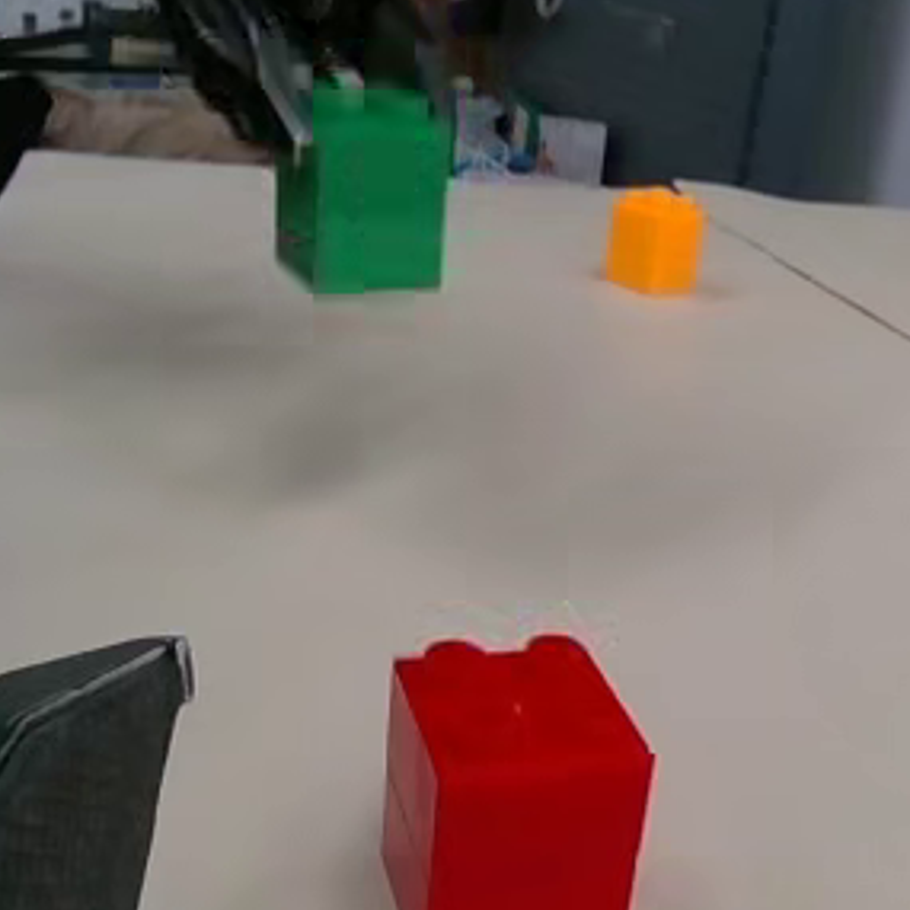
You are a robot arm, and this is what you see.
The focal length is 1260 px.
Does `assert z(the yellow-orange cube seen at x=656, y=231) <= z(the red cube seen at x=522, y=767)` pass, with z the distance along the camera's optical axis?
No.

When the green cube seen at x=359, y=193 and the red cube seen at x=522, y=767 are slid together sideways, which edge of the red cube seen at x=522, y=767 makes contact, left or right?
Left.

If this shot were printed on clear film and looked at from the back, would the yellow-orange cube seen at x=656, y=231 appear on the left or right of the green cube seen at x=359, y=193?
Left.

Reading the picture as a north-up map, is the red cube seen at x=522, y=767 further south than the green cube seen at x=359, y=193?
Yes.

